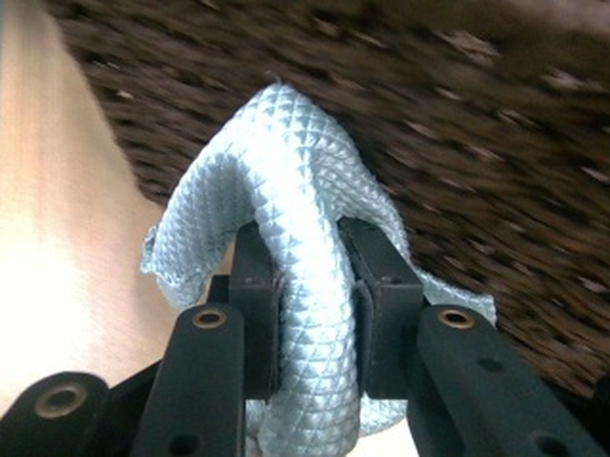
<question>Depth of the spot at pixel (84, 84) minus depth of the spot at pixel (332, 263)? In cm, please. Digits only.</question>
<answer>10.9</answer>
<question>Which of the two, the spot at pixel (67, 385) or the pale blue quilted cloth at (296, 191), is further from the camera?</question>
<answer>pale blue quilted cloth at (296, 191)</answer>
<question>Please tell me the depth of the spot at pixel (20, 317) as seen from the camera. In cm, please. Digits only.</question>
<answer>14.3</answer>
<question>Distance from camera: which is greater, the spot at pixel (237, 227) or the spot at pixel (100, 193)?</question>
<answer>spot at pixel (100, 193)</answer>
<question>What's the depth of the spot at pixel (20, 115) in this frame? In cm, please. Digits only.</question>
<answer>17.7</answer>
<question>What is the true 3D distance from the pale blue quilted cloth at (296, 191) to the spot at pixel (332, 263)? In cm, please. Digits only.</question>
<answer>1.5</answer>
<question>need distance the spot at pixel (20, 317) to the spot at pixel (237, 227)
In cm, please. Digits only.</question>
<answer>10.6</answer>
